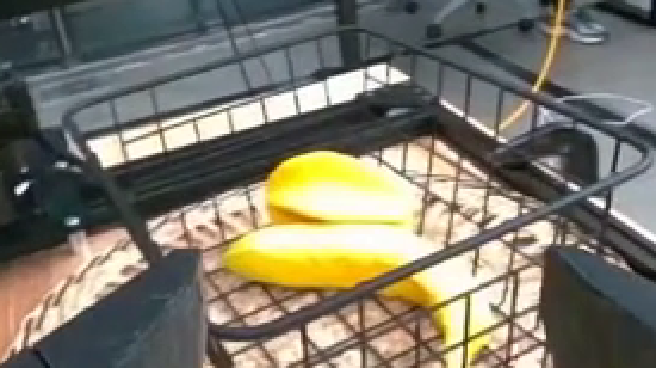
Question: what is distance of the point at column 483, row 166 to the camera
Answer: 0.602 metres

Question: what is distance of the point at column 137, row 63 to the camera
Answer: 3.357 metres

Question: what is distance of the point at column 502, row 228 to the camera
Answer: 0.313 metres

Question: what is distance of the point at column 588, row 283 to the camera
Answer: 0.092 metres

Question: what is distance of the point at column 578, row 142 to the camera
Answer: 0.580 metres

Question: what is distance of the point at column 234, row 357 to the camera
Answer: 0.447 metres

